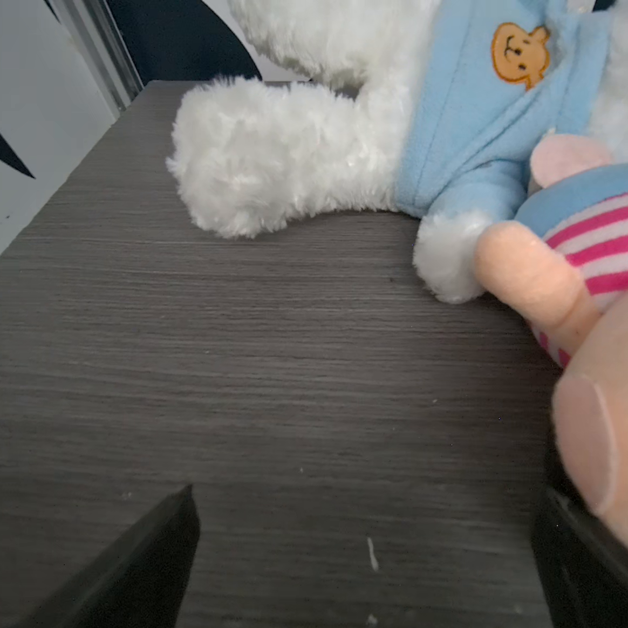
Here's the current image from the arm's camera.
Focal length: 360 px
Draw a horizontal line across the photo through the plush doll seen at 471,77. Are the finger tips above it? No.
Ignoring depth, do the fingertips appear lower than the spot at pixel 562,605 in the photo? No.
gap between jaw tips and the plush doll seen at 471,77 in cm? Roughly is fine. Distance from the fingertips to the plush doll seen at 471,77: 17cm.
